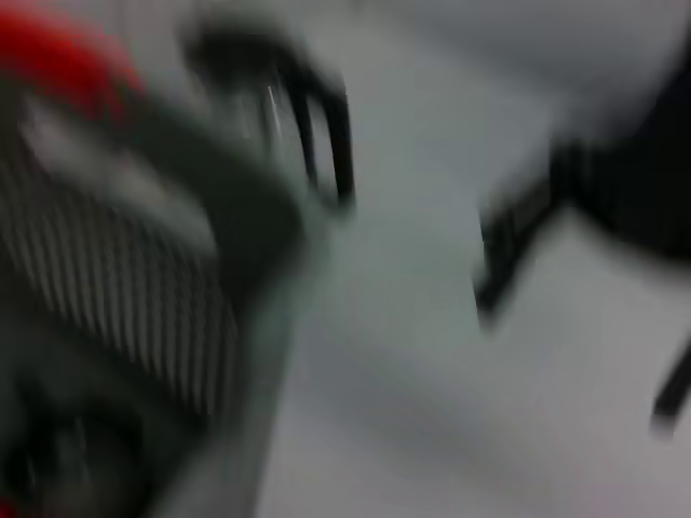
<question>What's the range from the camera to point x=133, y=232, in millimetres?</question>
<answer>about 328 mm</answer>
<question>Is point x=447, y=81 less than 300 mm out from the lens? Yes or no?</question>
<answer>no</answer>
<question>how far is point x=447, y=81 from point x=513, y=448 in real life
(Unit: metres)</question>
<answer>about 0.403 m</answer>
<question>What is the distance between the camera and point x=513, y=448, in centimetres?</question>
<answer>about 40.6 cm</answer>
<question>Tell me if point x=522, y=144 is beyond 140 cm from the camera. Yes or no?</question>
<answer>no</answer>
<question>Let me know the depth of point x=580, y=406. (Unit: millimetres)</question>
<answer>about 436 mm</answer>
